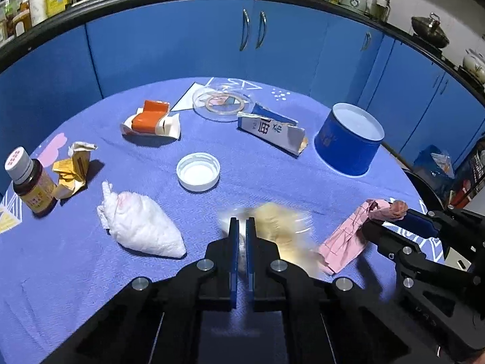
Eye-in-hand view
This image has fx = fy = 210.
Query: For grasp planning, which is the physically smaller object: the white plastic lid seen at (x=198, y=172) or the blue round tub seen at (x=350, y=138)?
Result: the white plastic lid
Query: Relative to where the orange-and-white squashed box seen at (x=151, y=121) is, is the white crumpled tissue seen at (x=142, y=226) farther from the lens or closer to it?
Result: closer
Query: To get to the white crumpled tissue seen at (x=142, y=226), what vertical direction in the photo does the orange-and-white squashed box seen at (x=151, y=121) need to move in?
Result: down
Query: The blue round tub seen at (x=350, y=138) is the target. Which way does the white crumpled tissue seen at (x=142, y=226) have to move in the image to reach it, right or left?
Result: right
